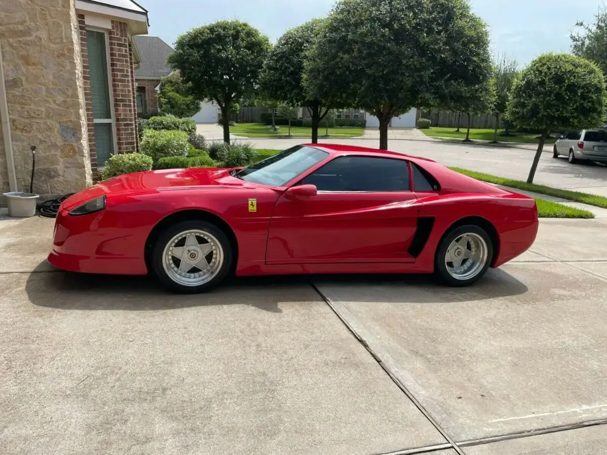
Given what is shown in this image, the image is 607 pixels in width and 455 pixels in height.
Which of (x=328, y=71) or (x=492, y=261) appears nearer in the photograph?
(x=492, y=261)

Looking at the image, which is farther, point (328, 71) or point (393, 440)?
point (328, 71)

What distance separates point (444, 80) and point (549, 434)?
359 inches

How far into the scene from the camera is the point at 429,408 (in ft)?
9.96

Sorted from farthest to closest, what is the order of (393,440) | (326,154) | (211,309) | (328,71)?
(328,71) > (326,154) > (211,309) > (393,440)

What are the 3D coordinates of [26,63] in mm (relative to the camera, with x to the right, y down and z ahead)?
(-4076, -2412, 7430)

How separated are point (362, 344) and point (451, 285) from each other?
6.08 feet

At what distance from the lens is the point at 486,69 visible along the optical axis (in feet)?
36.0

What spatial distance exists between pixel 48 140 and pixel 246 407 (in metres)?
6.43

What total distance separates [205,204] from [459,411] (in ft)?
8.61

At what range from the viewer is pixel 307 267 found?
15.7 ft

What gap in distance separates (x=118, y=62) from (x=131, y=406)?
8274 millimetres

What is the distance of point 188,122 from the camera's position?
18.0 m

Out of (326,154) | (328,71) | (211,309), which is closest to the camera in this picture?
(211,309)

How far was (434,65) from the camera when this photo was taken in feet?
35.1

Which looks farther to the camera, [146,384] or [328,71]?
[328,71]

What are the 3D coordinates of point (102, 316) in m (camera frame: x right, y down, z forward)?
(-1.57, 0.70, 3.97)

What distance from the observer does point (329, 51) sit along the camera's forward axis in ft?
37.4

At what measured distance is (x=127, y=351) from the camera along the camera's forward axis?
3.46m

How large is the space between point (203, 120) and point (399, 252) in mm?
51080

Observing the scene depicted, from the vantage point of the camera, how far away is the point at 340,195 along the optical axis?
4.85m

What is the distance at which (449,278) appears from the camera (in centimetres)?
520

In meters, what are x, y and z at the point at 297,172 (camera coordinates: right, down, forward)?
(-0.06, -0.54, 4.98)
